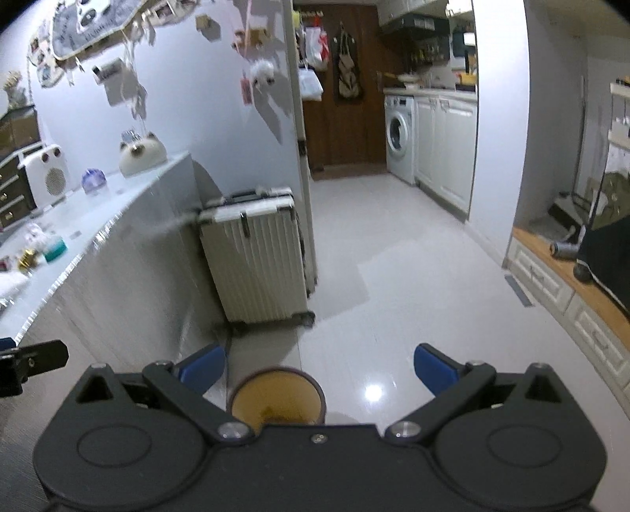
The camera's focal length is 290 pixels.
Depth to the bin at (x=275, y=398), please. -> 783 millimeters
Of the suitcase at (x=256, y=264) and the washer at (x=400, y=138), which one is farther from the camera? -> the washer
The counter at (x=98, y=220) or the surface at (x=327, y=74): which one is farther away from the camera? -> the surface at (x=327, y=74)
What distance separates the washer at (x=400, y=138) from the suitcase at (x=256, y=264)? -> 2087 millimeters
Between the surface at (x=138, y=392) and the surface at (x=550, y=156), how much farther out is the latter? -> 964 millimeters
Which would the camera see as farther away: the surface at (x=554, y=329) or the surface at (x=362, y=207)? -> the surface at (x=362, y=207)
